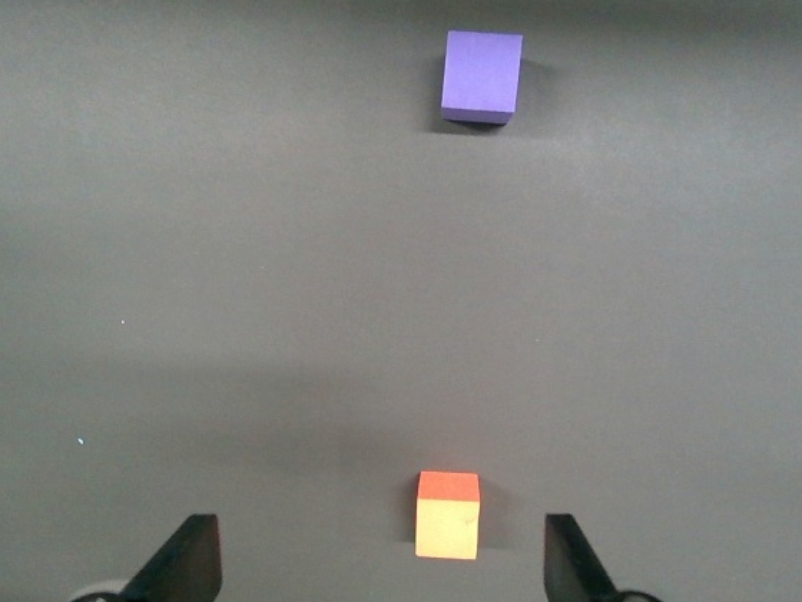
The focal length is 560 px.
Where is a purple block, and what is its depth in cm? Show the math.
Pixel: (481, 59)
Edges: (444, 73), (518, 80)
Apparent size = √((518 − 444)² + (80 − 73)²) = 74 px
Physical size ≈ 6.0 cm
Depth = focal length × physical size ÷ apparent size = 560 × 6.0 ÷ 74 = 45.4 cm
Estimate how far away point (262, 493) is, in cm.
60.7
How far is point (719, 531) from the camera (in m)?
0.576
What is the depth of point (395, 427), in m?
0.579
